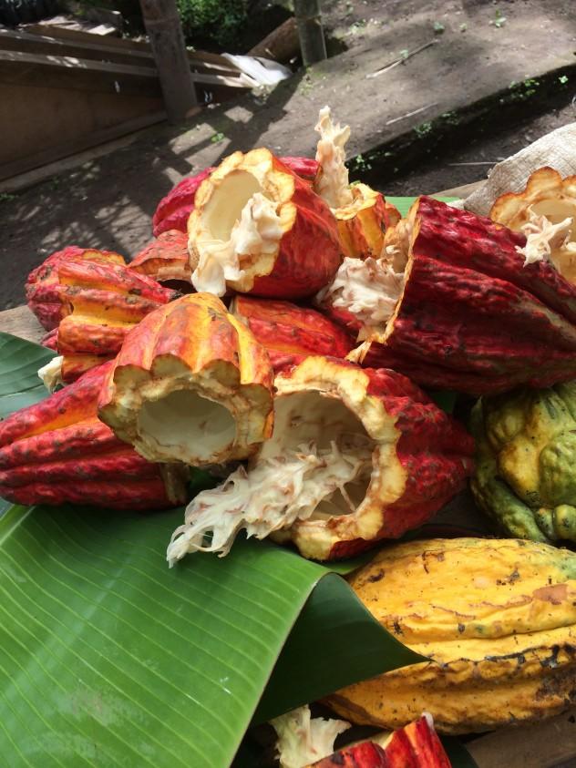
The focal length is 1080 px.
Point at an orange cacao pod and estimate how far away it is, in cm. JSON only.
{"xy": [190, 384], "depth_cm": 55.9}
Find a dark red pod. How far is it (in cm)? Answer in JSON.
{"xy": [290, 330], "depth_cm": 65.9}
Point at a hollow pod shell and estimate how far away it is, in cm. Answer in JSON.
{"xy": [336, 465], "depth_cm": 63.5}
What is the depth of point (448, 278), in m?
0.623
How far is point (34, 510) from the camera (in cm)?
68.5
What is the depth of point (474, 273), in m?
0.632
